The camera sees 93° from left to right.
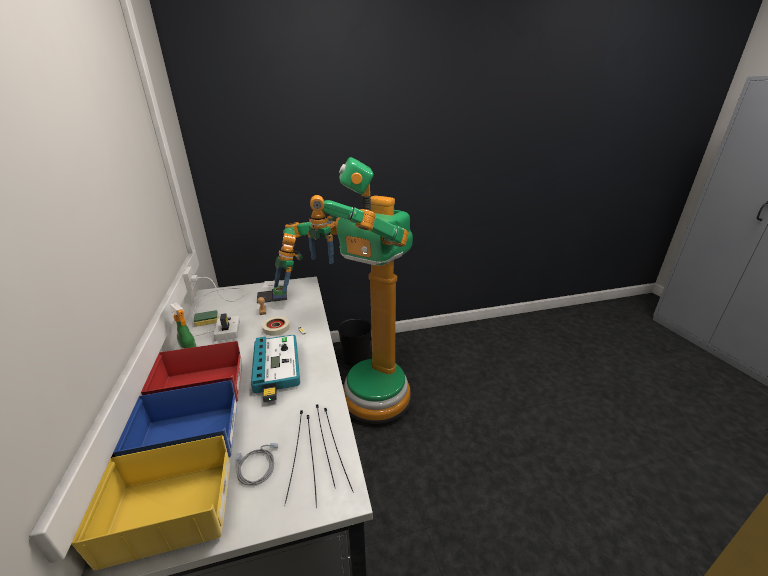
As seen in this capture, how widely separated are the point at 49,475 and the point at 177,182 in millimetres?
1354

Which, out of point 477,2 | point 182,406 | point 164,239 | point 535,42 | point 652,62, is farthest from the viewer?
point 652,62

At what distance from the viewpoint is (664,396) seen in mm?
2303

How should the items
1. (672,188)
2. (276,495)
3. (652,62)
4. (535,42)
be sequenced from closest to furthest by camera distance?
(276,495), (535,42), (652,62), (672,188)

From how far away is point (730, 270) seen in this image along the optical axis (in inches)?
98.18

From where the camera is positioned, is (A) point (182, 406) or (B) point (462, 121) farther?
(B) point (462, 121)

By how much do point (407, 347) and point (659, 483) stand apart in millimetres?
1615

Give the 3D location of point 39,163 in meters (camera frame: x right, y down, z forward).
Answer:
(-0.753, -0.272, 0.794)

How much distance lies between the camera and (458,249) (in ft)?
9.063

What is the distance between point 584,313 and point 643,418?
3.964 ft

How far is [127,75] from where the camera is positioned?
1339 mm

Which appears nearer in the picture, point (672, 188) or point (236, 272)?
point (236, 272)

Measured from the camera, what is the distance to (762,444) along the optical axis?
77.98 inches

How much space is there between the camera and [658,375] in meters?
2.478

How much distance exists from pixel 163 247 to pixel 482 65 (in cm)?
205.8

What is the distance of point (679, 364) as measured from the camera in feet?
8.465

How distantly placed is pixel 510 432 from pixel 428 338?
987 mm

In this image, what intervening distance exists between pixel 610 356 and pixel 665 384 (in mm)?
357

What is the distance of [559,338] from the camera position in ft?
9.404

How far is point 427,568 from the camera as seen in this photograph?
4.802 ft

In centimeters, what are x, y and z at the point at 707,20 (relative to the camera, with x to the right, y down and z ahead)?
(219.7, -181.7, 246.4)

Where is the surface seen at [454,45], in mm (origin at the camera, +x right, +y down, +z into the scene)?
(414, -1424, 2131)

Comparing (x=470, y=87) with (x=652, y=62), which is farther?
(x=652, y=62)
